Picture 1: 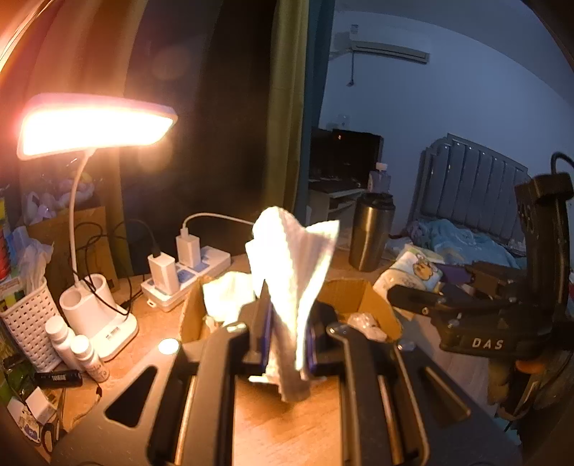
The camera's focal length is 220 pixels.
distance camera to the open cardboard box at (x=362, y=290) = 32.5 cm
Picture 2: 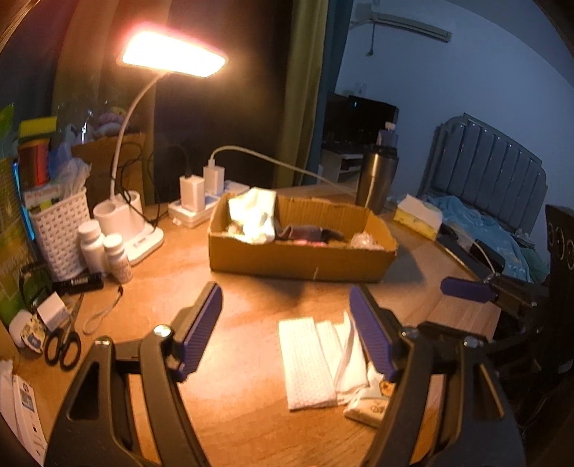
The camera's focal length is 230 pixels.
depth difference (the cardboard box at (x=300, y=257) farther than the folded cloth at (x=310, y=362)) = 8.3 cm
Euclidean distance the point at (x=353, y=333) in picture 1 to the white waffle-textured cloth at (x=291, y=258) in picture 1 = 4.7 cm
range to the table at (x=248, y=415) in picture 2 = 14.6 cm
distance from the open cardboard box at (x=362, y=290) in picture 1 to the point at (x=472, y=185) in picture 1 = 211.0 cm
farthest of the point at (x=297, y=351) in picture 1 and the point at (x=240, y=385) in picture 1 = the point at (x=240, y=385) in picture 1
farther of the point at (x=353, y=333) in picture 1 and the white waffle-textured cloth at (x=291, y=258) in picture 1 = the white waffle-textured cloth at (x=291, y=258) in picture 1
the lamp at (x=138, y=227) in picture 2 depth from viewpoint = 31.0 cm
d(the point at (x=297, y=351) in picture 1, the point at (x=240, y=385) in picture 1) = 18.3 cm
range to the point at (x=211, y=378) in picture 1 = 5.0 cm
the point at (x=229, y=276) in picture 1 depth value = 28.9 cm
